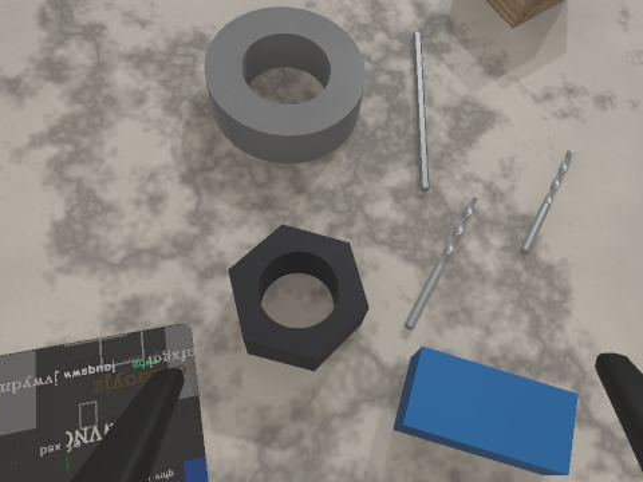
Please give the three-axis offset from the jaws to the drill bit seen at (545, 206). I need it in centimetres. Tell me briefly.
Should be 6.2 centimetres right, 0.4 centimetres up and 8.3 centimetres forward.
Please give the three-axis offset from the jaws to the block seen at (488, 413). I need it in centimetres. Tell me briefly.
Should be 3.0 centimetres right, 2.6 centimetres down and 0.9 centimetres forward.
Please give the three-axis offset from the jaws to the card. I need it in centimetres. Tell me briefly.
Should be 9.5 centimetres left, 2.5 centimetres down and 1.0 centimetres forward.
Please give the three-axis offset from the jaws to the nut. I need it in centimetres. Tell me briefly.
Should be 2.6 centimetres left, 0.4 centimetres up and 4.5 centimetres forward.
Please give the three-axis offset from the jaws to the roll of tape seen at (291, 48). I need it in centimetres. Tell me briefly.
Should be 3.5 centimetres left, 5.5 centimetres up and 11.7 centimetres forward.
